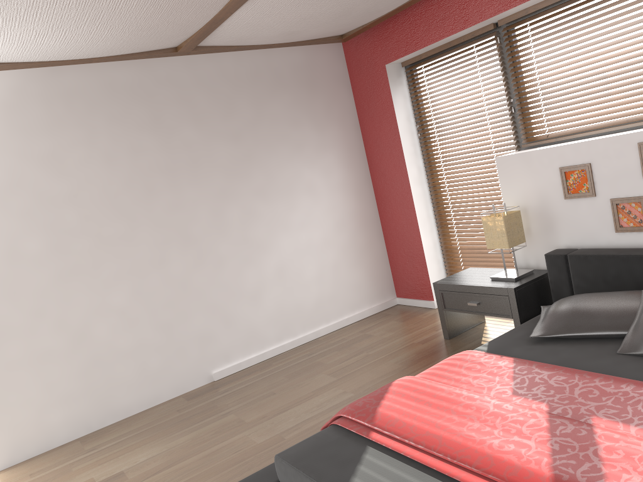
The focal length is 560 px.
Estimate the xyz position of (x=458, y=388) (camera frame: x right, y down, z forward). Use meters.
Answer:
(0.58, 0.62, 2.36)

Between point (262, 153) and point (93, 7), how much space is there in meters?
2.07

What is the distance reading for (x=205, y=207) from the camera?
4.25m

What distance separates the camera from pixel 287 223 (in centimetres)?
463

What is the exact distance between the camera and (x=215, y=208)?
429cm

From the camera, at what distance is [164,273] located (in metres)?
4.07

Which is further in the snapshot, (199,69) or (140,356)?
(199,69)

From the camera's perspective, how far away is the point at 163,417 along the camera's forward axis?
12.4 feet

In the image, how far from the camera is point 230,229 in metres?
4.35

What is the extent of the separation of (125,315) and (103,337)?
8.0 inches

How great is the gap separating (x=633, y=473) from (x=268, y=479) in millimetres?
1364

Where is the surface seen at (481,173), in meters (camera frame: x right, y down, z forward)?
(1.23, -0.52, 4.27)

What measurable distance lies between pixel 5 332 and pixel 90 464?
1005 mm

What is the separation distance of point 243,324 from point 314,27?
2272 millimetres

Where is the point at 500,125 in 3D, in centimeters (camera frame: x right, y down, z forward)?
(130, -83, 403)

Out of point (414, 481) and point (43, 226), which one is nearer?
point (414, 481)

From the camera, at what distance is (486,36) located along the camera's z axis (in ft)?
12.9

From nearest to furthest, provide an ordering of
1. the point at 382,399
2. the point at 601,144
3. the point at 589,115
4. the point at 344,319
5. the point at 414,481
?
1. the point at 414,481
2. the point at 382,399
3. the point at 601,144
4. the point at 589,115
5. the point at 344,319

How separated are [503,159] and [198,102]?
89.3 inches

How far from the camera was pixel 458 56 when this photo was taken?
425 centimetres

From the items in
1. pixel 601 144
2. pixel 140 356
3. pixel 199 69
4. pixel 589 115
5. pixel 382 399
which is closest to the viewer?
pixel 382 399

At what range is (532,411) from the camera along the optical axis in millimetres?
2025
